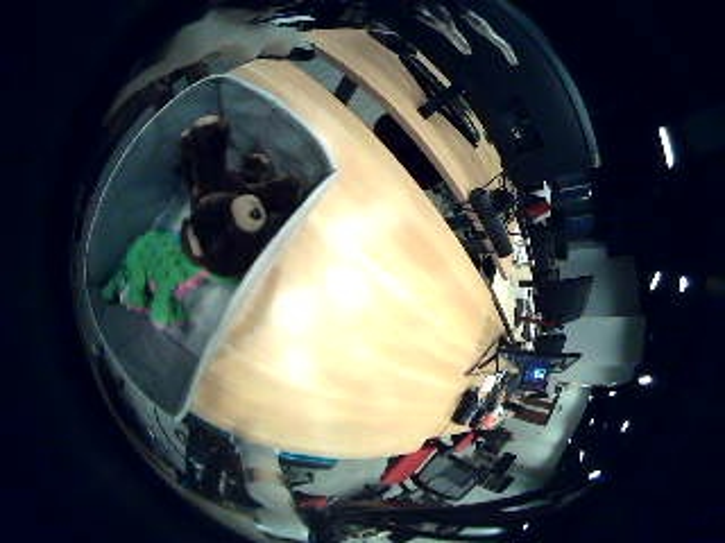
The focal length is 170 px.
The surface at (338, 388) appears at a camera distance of 286 mm.
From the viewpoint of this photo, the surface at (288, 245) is 272 mm away.
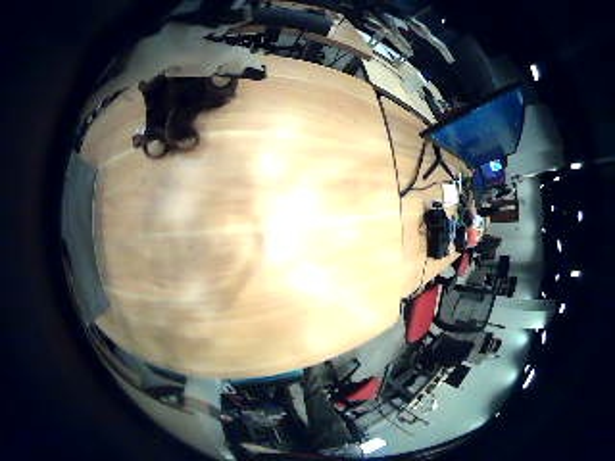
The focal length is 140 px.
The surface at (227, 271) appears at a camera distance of 186 mm.
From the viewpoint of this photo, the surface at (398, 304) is 325 mm away.
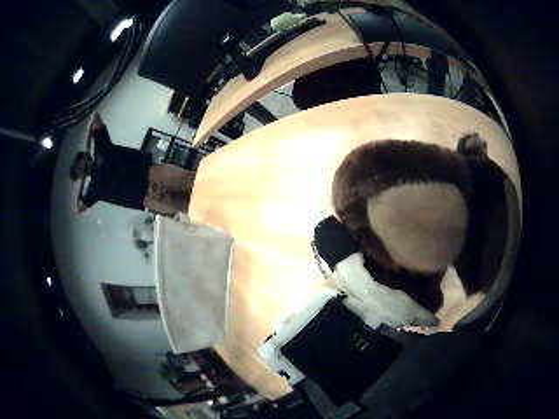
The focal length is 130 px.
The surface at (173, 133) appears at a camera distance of 1938 mm.
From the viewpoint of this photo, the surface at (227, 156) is 392 mm away.
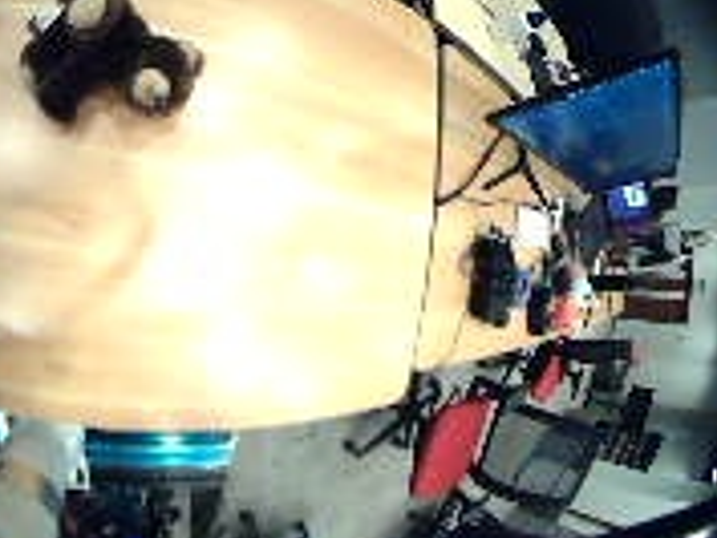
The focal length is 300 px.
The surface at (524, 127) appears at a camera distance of 530 mm.
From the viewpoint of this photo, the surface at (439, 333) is 663 mm away.
